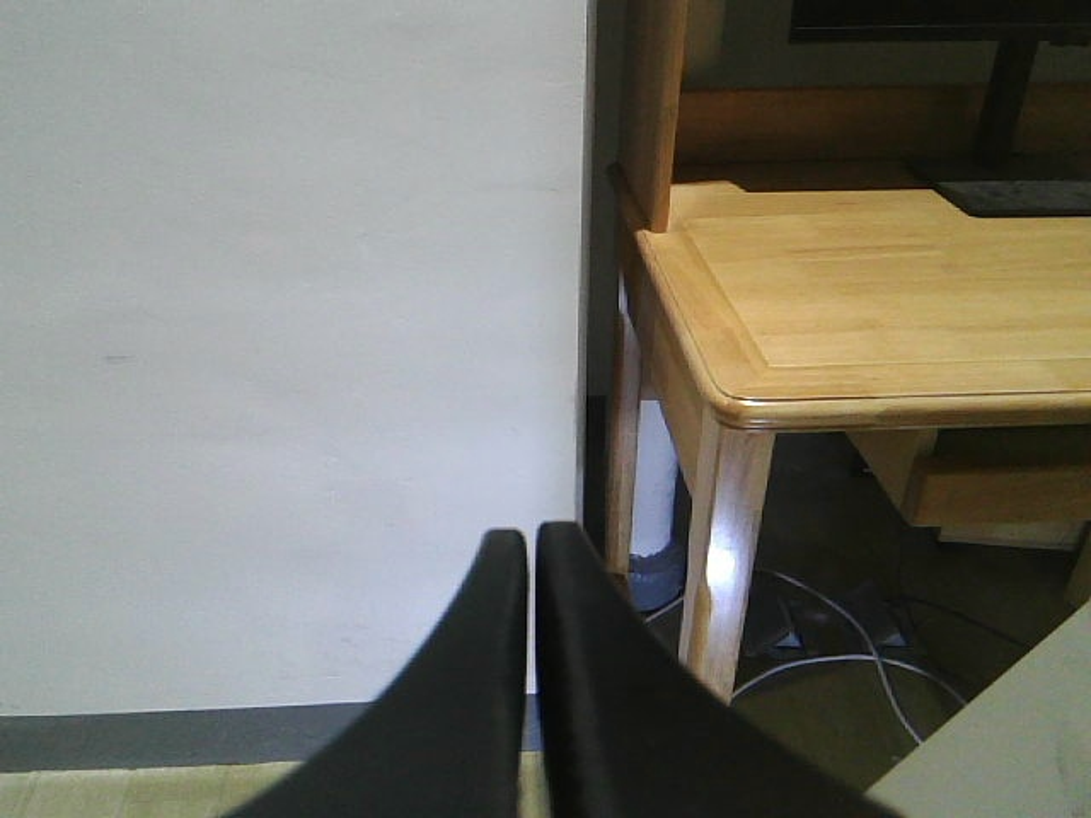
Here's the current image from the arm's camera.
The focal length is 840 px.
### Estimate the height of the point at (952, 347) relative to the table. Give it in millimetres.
Measured up from the table, the point at (952, 347) is at 0 millimetres.

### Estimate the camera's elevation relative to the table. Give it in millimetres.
The lens's height over the table is 295 millimetres.

